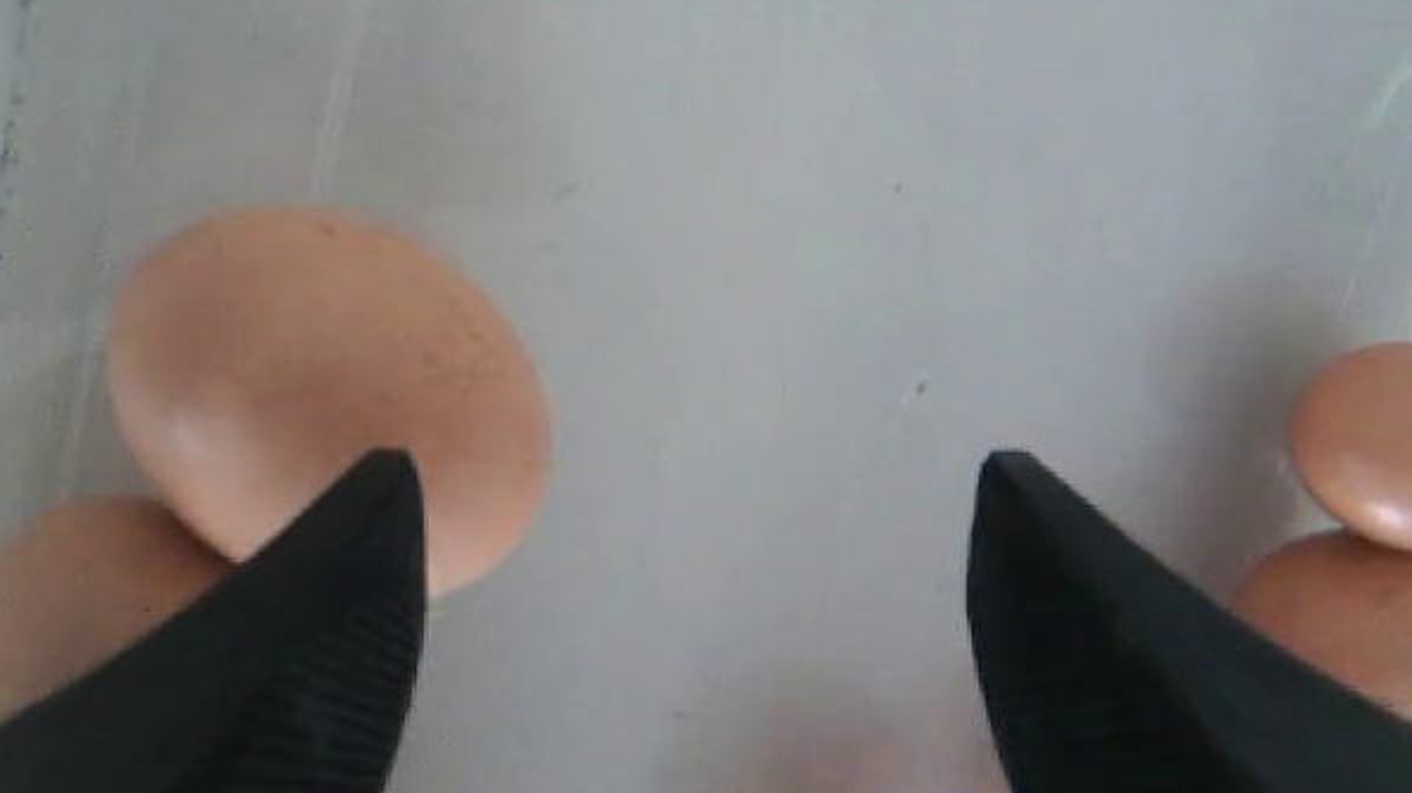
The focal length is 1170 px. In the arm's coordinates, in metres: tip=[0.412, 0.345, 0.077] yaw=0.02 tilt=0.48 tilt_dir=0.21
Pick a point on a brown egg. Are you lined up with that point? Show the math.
Brown egg: at (284, 341)
Going straight down, the gripper lands at: (579, 429)
Offset right in the picture ≈ -0.036 m
Offset up in the picture ≈ 0.019 m
Picture right, in the arm's axes = (cos(yaw), sin(yaw)) = (cos(0.02), sin(0.02)) = (1.000, 0.020)
Picture up, in the arm's axes = (-sin(yaw), cos(yaw)) = (-0.020, 1.000)
Move = offset right · picture right + offset up · picture up = -0.036 · (1.000, 0.020) + 0.019 · (-0.020, 1.000) = (-0.036, 0.018) m
New position = tip + move = (0.412, 0.345) + (-0.036, 0.018) = (0.376, 0.363) m
Distance to move = √((-0.036)² + 0.018²) = 0.040 m
Lined up (within 0.02 m)? 0.040 ≥ 0.02, so no
